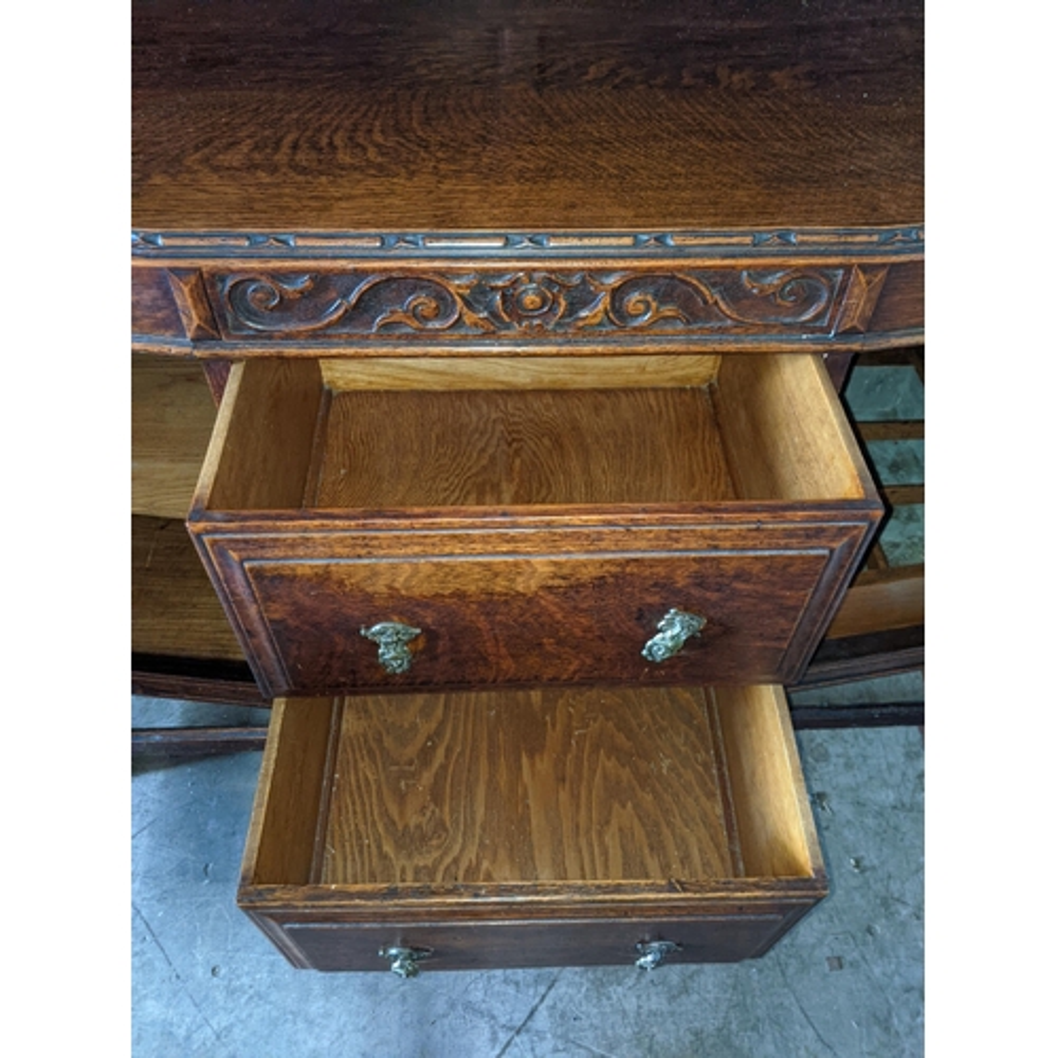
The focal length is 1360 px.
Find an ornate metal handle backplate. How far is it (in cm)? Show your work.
Position in the image: (671, 635)
Opposite edges: (644, 657), (697, 616)
Size in the image = √((697 - 644)² + (657 - 616)²) = 67 px
Actual size ≈ 5.2 cm
Depth = focal length · actual size / size in the image = 1360 · 5.2 / 67 = 105.6 cm
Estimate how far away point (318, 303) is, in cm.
100.5
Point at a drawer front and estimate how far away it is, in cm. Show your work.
Position in the image: (525, 616)
Opposite edges: (240, 623), (824, 604)
Size in the image = √((824 - 240)² + (623 - 604)²) = 584 px
Actual size ≈ 45.3 cm
Depth = focal length · actual size / size in the image = 1360 · 45.3 / 584 = 105.5 cm
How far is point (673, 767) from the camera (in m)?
1.311
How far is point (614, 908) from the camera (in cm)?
106.2
